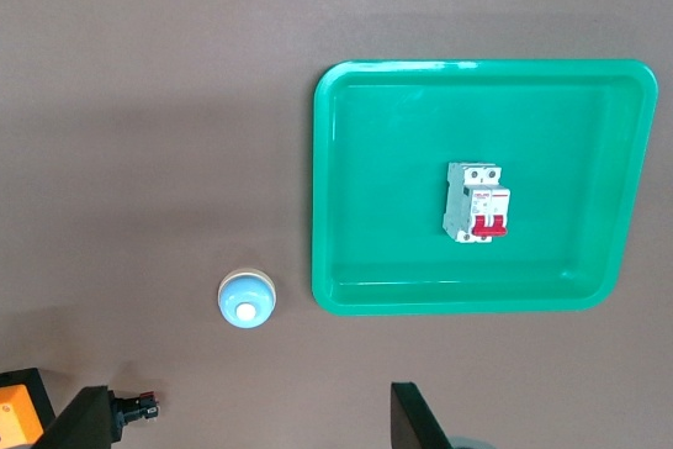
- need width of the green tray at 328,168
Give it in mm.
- roughly 332 mm
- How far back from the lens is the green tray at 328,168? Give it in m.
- roughly 0.468 m
